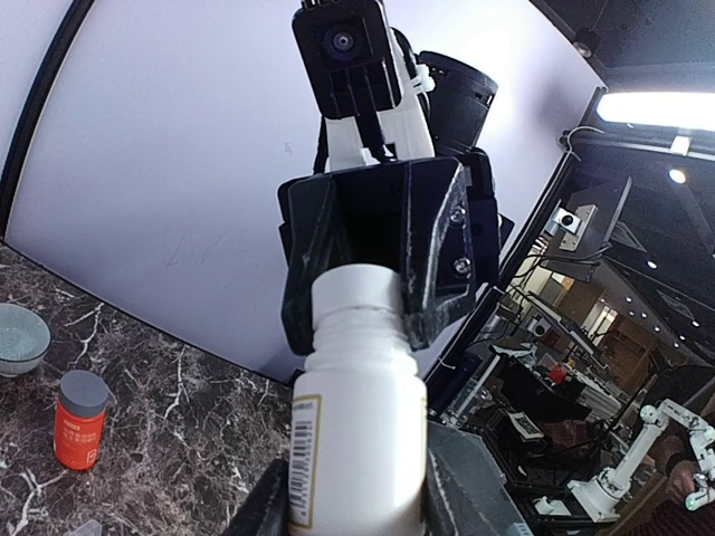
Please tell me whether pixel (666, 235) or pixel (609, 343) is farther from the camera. pixel (609, 343)
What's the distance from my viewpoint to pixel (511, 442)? around 2.83 meters
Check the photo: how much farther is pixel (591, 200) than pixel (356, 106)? around 0.56 meters
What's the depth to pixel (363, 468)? around 0.07 meters
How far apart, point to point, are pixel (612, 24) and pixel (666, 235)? around 2.99 meters
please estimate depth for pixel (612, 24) around 1.92 meters
